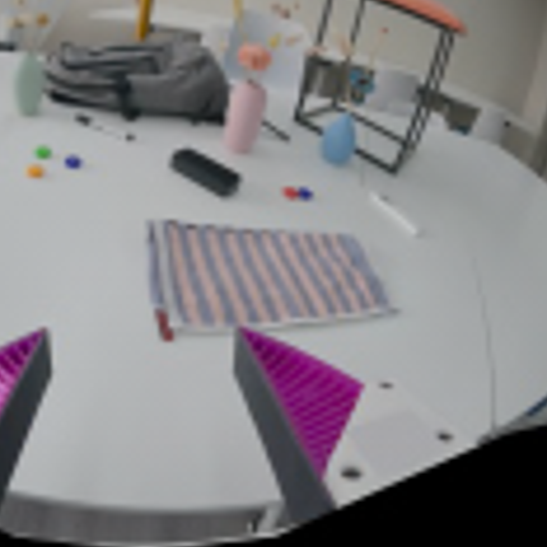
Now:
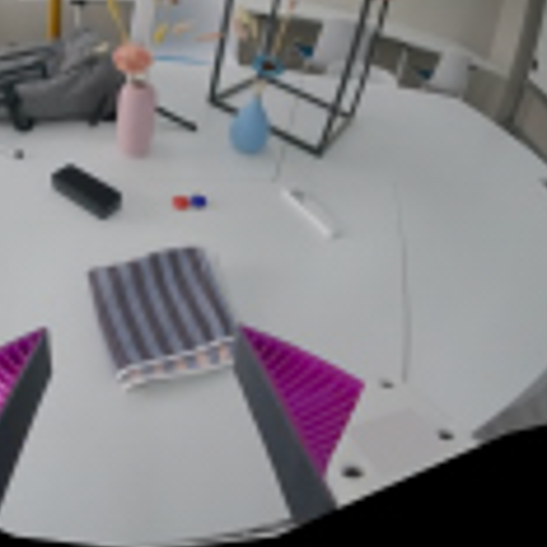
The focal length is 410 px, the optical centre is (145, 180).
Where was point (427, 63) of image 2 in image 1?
[466, 119]
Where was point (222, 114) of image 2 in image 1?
[307, 132]
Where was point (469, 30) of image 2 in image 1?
[506, 88]
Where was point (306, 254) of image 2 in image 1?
[399, 246]
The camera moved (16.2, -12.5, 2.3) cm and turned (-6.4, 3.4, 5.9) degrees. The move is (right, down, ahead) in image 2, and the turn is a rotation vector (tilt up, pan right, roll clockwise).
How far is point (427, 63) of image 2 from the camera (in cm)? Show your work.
Same point in image 1: (466, 119)
Lens distortion: too large to triangulate
Estimated depth ≈ 302.5 cm
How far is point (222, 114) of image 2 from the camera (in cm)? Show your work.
Same point in image 1: (307, 132)
Lens distortion: too large to triangulate
Estimated depth ≈ 105.8 cm
